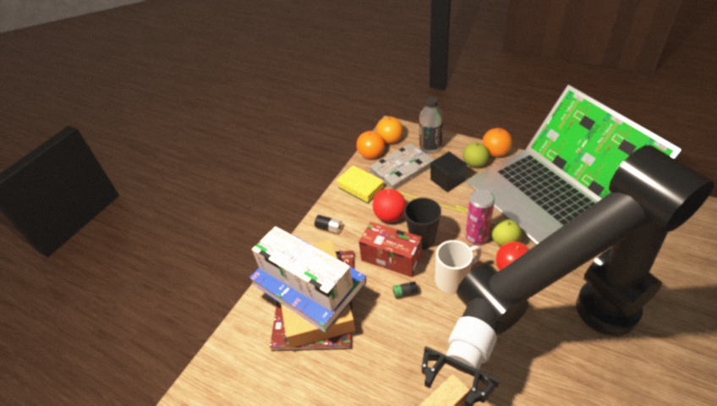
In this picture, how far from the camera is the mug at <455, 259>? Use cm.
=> That's 106.1cm.
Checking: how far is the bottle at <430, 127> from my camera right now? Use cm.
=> That's 128.4cm.
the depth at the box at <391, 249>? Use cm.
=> About 104.5cm from the camera.
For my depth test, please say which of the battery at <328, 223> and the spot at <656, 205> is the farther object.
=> The battery at <328, 223> is further away.
